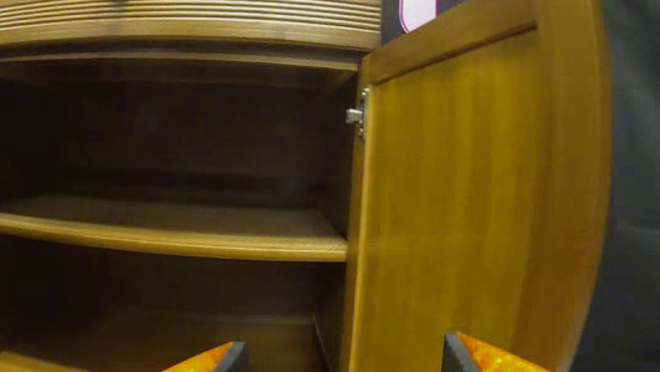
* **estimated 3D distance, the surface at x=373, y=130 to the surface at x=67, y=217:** 42.3 cm
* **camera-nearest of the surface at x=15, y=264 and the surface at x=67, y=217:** the surface at x=67, y=217
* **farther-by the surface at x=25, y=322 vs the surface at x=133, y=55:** 17.1 cm
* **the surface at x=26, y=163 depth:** 56.7 cm
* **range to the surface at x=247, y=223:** 55.9 cm
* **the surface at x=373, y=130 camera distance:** 38.0 cm
